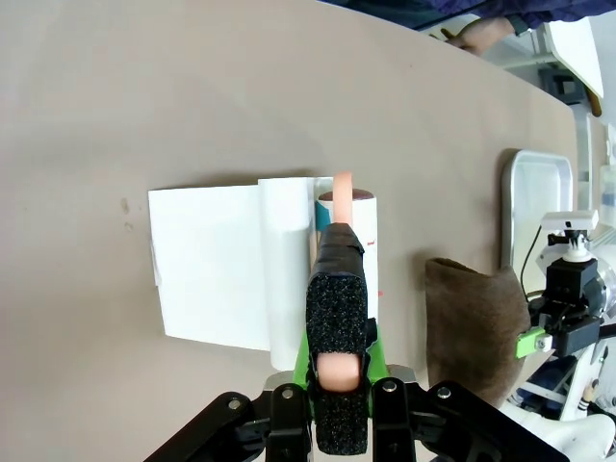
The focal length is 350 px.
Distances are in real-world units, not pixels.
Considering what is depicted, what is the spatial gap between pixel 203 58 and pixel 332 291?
0.204 metres

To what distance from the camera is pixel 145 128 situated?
0.209m

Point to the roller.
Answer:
[371,274]

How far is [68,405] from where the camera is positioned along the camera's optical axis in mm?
194

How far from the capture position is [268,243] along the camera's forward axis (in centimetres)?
17.8

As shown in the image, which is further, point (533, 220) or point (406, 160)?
point (533, 220)

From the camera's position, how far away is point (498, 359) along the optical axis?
30.5 centimetres

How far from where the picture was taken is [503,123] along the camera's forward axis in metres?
0.430

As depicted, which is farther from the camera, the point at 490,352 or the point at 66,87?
the point at 490,352

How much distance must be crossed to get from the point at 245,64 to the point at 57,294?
212mm

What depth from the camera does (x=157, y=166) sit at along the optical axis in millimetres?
216

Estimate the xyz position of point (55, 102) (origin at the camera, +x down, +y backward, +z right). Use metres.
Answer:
(-0.087, -0.172, -0.165)

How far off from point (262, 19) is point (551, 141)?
59.1cm

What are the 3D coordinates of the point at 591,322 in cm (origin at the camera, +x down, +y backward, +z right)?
(9.5, -28.4, 30.9)

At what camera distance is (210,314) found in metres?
0.213

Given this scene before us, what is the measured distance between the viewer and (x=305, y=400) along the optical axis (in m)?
0.099

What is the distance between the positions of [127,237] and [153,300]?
48mm

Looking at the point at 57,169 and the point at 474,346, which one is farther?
the point at 474,346
